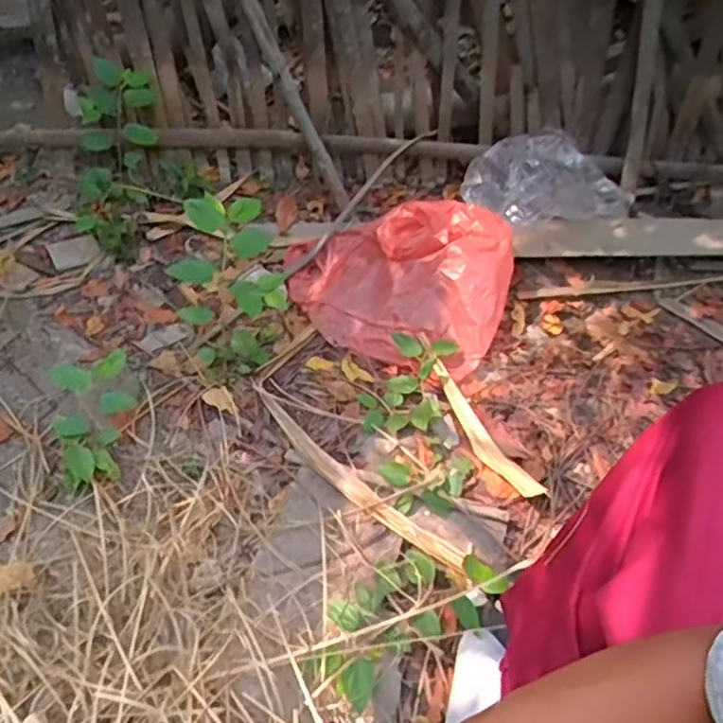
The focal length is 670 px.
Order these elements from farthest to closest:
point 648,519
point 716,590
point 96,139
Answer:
point 96,139 → point 648,519 → point 716,590

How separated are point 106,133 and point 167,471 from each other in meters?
0.71

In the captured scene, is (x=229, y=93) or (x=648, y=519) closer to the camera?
(x=648, y=519)

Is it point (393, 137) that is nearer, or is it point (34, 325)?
point (34, 325)

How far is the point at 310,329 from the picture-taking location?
3.686 feet

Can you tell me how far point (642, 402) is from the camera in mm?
1069

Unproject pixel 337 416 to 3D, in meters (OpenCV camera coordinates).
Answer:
(-0.036, 0.082, 0.984)

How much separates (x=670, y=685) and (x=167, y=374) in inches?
33.46

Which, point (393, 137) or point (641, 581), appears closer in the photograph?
point (641, 581)

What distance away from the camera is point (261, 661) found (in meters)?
0.70

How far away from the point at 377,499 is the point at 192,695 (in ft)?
1.08

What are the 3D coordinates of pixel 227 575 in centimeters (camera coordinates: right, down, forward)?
(-16.0, 25.7, 79.7)

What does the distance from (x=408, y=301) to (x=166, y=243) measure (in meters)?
0.51

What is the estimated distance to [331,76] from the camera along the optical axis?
1277 mm

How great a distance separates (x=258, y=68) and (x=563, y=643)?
3.699 ft

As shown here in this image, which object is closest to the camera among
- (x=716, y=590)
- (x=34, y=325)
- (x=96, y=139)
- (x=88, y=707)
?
(x=716, y=590)

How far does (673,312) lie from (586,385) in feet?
0.88

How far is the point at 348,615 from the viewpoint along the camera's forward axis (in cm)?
74.5

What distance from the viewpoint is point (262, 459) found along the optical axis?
3.120ft

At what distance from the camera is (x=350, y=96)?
1.31 metres

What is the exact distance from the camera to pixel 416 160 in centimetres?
142.5

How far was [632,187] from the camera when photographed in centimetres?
131.0

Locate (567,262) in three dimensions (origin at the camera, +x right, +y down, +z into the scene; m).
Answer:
(0.393, -0.189, 1.270)
